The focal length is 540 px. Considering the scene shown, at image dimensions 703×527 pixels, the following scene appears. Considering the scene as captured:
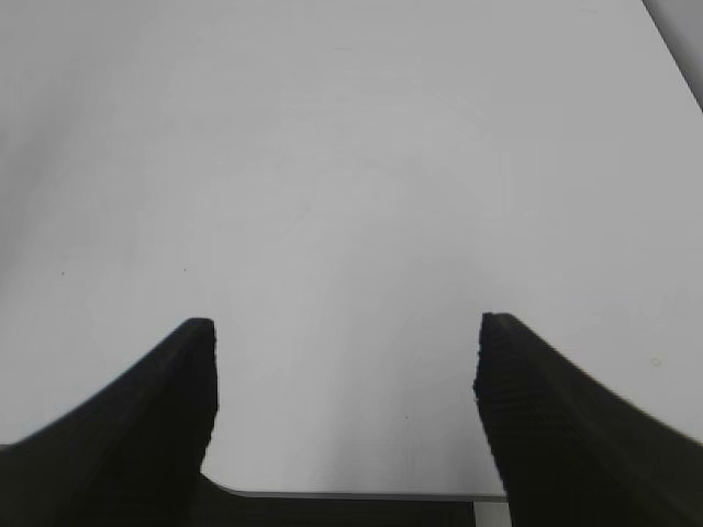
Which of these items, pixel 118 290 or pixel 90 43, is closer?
pixel 118 290

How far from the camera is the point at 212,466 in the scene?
0.335 m

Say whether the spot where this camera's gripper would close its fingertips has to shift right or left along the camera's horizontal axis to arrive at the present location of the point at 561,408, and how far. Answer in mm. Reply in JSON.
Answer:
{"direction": "right", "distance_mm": 32}

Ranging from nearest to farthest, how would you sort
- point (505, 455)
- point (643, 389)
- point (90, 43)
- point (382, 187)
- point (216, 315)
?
point (505, 455)
point (643, 389)
point (216, 315)
point (382, 187)
point (90, 43)

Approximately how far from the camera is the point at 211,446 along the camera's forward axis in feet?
1.119

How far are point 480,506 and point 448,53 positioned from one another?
16.97 inches

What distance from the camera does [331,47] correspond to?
58.1cm

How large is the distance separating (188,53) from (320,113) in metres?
0.179

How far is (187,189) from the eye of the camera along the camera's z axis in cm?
47.0

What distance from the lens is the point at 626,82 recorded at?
1.726ft

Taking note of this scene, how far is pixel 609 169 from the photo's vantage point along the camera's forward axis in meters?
0.462

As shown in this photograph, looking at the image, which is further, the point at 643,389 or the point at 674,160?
the point at 674,160

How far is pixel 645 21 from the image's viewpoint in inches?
22.96

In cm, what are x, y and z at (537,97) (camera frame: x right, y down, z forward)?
(17.6, -14.1, 52.0)

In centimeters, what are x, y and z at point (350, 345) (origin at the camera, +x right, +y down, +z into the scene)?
(-0.2, 7.1, 37.7)

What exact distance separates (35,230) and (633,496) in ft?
1.604

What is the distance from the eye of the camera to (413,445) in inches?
13.25

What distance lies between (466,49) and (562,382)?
0.537m

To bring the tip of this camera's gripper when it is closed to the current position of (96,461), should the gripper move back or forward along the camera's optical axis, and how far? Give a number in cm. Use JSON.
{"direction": "back", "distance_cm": 5.2}

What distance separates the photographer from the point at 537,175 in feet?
1.515

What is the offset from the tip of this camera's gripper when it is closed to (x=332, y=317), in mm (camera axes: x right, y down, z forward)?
(-14, 28, 269)

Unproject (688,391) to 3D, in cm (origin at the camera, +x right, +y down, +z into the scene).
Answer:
(21.5, 9.5, 34.9)

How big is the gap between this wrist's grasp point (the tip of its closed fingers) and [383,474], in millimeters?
237

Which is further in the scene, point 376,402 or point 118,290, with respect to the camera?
point 118,290

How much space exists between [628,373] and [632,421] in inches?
12.55

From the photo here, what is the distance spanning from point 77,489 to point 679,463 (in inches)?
2.83

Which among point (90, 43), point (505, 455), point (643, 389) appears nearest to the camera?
point (505, 455)
